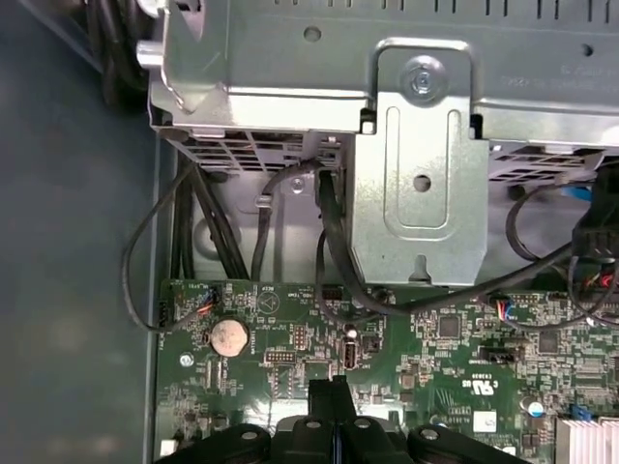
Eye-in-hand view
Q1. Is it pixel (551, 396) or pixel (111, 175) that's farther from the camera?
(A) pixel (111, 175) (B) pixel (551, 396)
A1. (B)

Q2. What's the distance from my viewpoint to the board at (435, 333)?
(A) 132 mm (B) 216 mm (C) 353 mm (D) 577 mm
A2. (B)

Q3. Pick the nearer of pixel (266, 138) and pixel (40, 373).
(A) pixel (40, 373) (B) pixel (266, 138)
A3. (A)

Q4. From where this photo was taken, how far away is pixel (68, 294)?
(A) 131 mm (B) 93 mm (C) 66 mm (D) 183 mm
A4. (A)

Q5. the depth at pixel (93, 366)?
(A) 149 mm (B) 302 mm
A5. (A)

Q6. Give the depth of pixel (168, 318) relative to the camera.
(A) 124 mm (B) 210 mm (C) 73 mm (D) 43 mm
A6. (B)

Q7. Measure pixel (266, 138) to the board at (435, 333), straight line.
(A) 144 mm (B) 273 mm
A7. (A)

